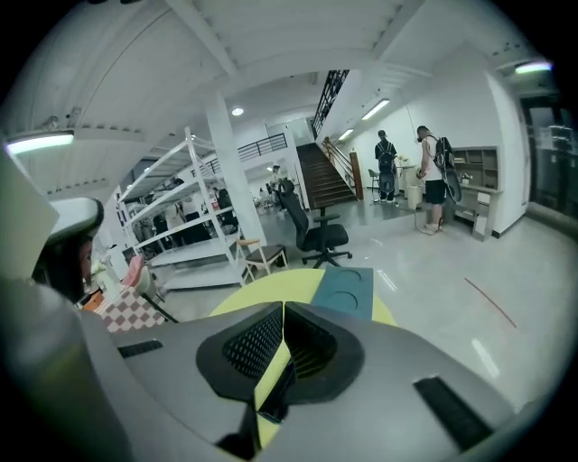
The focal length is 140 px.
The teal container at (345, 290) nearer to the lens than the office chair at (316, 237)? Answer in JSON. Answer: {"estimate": true}
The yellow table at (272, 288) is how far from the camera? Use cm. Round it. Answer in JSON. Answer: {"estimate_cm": 51}
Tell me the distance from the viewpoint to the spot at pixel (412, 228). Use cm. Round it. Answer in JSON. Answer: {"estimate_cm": 170}
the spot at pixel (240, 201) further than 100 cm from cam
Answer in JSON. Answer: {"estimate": true}
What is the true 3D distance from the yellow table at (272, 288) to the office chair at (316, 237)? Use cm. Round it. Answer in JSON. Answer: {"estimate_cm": 97}
